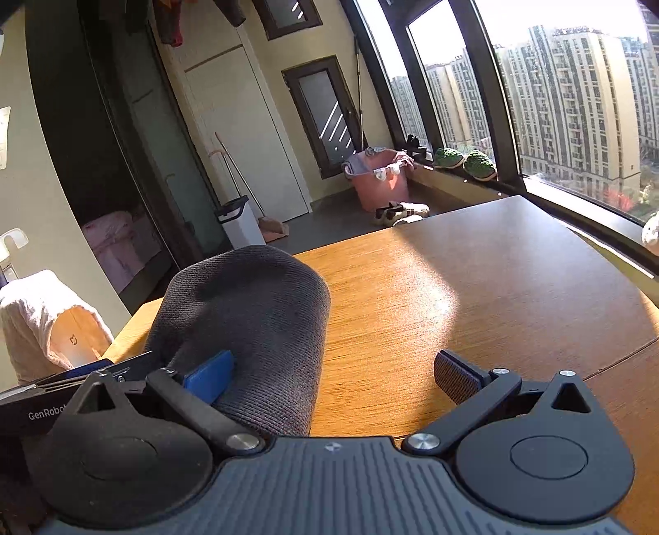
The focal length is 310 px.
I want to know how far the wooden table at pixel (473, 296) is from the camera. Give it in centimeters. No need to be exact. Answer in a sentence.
The distance between the lens and the wooden table at pixel (473, 296) is 22 cm.
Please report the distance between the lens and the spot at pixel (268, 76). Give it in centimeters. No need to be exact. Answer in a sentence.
The spot at pixel (268, 76) has a depth from the camera of 199 cm.
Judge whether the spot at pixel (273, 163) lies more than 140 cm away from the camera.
Yes
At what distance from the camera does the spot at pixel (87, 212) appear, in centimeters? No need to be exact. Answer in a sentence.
The spot at pixel (87, 212) has a depth from the camera of 138 cm.
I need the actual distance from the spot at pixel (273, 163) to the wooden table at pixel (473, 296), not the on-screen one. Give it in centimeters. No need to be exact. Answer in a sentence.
The spot at pixel (273, 163) and the wooden table at pixel (473, 296) sit about 237 cm from each other.
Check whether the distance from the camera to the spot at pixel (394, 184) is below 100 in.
Yes
